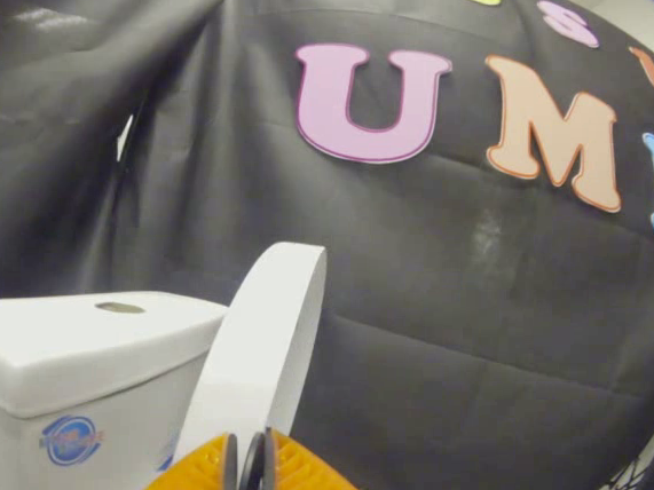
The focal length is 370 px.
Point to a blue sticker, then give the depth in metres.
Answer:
[71,437], 0.142 metres

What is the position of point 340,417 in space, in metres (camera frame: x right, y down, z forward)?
(0.035, 0.333, 0.581)

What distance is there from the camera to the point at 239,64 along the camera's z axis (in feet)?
2.403

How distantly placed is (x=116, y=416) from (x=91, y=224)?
0.497 meters

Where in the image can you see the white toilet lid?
(264,339)

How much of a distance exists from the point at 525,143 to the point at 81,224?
81.7 cm

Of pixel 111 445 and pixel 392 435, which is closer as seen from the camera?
pixel 111 445

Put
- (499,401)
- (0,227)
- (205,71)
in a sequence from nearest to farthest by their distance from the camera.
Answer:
(0,227) → (499,401) → (205,71)

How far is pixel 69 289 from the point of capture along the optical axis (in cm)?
50.3

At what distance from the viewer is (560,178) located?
60.5 centimetres

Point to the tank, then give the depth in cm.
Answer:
(57, 384), 13.6 cm

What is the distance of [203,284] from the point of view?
62.2 centimetres

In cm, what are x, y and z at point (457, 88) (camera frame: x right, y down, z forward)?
(27.4, -36.2, 66.4)

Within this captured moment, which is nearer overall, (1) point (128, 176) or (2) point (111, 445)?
(2) point (111, 445)

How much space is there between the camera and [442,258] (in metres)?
0.606

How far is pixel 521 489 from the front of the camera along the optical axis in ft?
1.623

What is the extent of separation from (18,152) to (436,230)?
66.1cm

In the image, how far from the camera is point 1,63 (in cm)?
32.3

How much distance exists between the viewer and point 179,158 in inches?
25.71

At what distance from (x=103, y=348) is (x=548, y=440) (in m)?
0.724
